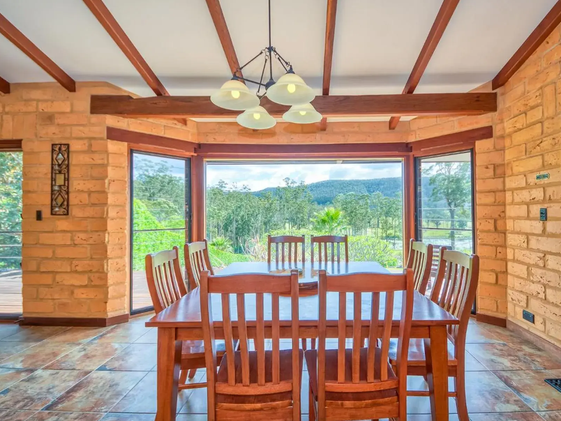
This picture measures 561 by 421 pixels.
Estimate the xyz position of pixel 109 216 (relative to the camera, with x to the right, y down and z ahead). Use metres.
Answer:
(-1.96, 0.06, 3.60)

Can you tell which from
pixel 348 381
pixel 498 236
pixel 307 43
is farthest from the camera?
pixel 498 236

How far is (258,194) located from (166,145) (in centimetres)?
155

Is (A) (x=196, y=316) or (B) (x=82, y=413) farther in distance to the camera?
(B) (x=82, y=413)

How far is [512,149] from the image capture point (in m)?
3.35

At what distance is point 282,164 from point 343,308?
3.67 metres

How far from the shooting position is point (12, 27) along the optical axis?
9.09 feet

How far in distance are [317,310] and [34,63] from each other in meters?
3.77

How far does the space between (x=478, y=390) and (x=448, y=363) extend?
2.49 ft

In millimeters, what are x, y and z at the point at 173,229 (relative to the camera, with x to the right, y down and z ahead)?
(-1457, 259, 4300)

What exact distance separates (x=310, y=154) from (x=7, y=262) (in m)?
4.02

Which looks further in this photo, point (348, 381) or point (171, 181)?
point (171, 181)

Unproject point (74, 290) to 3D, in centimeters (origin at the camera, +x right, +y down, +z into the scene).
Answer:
(-234, 90, 359)

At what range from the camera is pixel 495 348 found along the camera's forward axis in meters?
2.99

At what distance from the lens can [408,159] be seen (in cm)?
458

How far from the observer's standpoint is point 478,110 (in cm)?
351

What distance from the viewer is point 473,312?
378 centimetres

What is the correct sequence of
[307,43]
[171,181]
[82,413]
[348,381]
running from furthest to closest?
[171,181] > [307,43] > [82,413] > [348,381]

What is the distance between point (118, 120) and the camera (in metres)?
3.67

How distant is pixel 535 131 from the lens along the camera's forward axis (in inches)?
119

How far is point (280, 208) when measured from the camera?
16.4 feet

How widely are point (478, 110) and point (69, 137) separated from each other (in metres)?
4.61

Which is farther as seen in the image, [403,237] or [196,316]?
[403,237]
